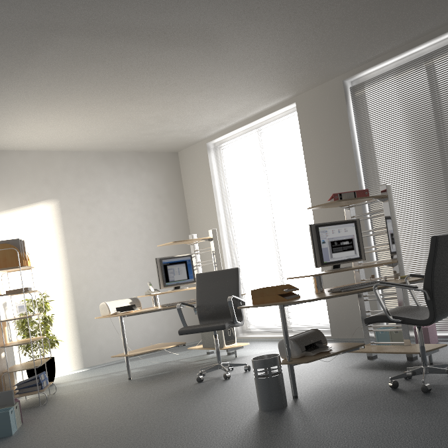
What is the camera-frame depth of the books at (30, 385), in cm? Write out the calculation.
Edges: (16, 387), (48, 382)
Physical span parallel to the image plane ≈ 33.6 cm
Span in the image = √((48 − 16)² + (387 − 382)²) = 32 px
Focal length ≈ 590 px
Distance from the camera = focal length × physical span ÷ span in the image = 590 × 33.6 ÷ 32 = 619.5 cm
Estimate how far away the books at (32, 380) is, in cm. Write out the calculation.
Edges: (15, 389), (47, 375)
Physical span parallel to the image plane ≈ 35.4 cm
Span in the image = √((47 − 15)² + (389 − 375)²) = 35 px
Distance from the camera = focal length × physical span ÷ span in the image = 590 × 35.4 ÷ 35 = 596.7 cm
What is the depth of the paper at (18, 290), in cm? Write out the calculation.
Edges: (5, 293), (32, 289)
Physical span parallel to the image plane ≈ 28.6 cm
Span in the image = √((32 − 5)² + (293 − 289)²) = 27 px
Distance from the camera = focal length × physical span ÷ span in the image = 590 × 28.6 ÷ 27 = 625.0 cm
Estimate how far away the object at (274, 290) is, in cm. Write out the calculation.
Edges: (251, 293), (298, 289)
Physical span parallel to the image plane ≈ 37.2 cm
Span in the image = √((298 − 251)² + (293 − 289)²) = 47 px
Distance from the camera = focal length × physical span ÷ span in the image = 590 × 37.2 ÷ 47 = 467.0 cm
